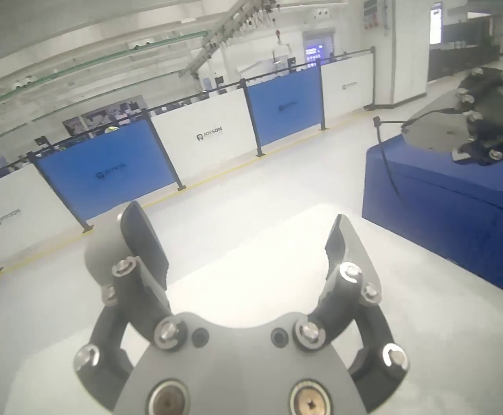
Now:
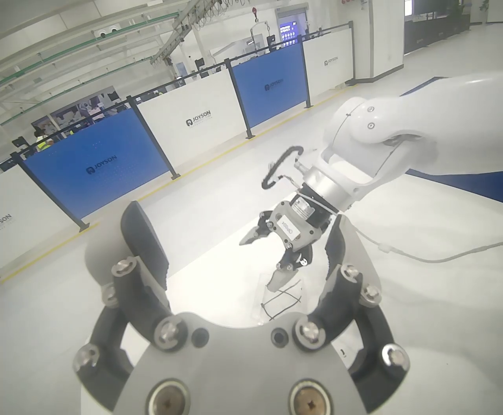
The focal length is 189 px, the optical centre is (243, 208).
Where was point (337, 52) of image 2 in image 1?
[356, 77]
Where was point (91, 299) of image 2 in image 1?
[75, 305]
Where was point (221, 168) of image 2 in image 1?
[226, 185]
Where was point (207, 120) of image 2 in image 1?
[218, 136]
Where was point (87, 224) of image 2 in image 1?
[91, 226]
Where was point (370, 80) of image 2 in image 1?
[390, 106]
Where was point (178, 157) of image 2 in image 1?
[187, 169]
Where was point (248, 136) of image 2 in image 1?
[258, 154]
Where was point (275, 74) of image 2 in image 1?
[290, 95]
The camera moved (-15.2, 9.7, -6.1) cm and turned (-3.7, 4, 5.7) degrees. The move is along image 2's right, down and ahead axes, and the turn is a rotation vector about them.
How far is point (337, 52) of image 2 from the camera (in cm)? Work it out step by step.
Same point in image 1: (356, 77)
Lens distortion: too large to triangulate
Depth ≈ 343.8 cm
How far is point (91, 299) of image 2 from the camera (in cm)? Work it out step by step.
Same point in image 1: (75, 305)
Lens distortion: too large to triangulate
Depth ≈ 148.9 cm
